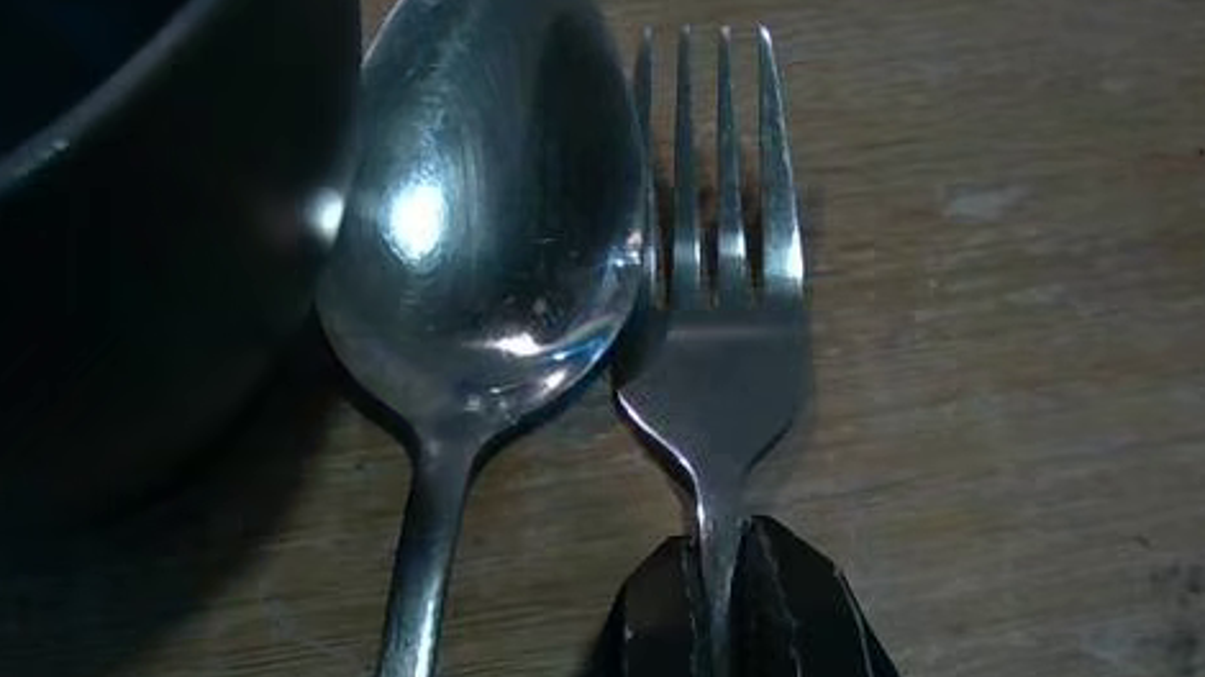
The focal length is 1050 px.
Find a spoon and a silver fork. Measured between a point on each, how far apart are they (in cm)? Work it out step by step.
Spoon: pixel (483, 273), depth ≈ 11.3 cm
Silver fork: pixel (716, 362), depth ≈ 11.2 cm
Gap in the image plane ≈ 2.7 cm
Depth gap = 11.3 - 11.2 = 0.1 cm
Total distance = sqrt(gap in the image plane^2 + depth gap^2) = sqrt(2.7^2 + 0.1^2) = 2.7 cm
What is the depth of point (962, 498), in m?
0.116
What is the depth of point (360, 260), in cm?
11.3
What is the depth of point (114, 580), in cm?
11.3
